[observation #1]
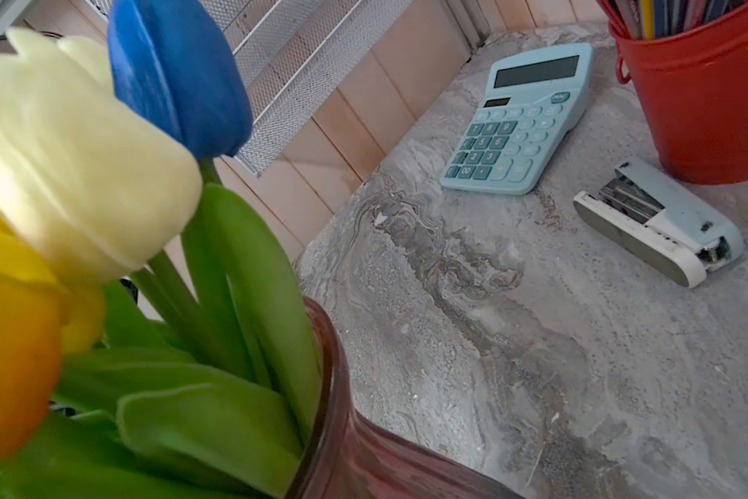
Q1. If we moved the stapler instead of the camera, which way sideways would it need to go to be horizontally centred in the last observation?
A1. left

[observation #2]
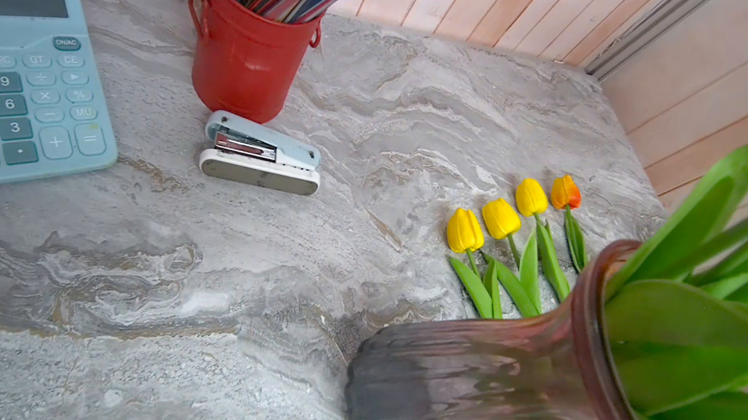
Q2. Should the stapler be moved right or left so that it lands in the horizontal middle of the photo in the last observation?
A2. right

